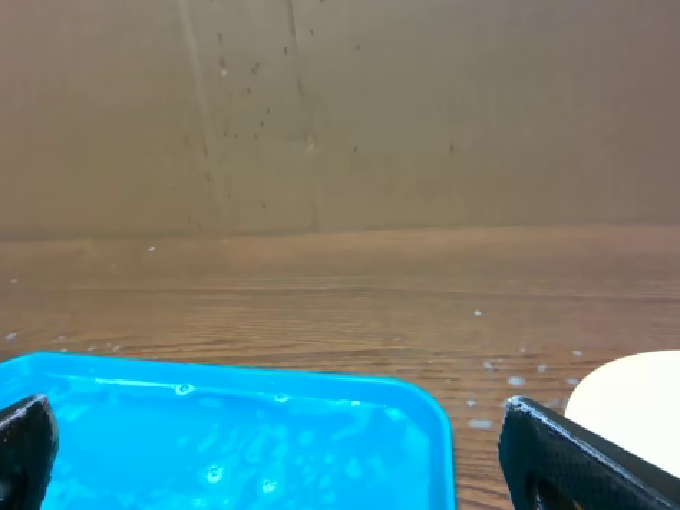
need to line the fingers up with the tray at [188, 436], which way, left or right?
left
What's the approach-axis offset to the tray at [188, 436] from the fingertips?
approx. 18.0 cm
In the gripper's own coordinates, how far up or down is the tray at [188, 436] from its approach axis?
down 19.3 cm
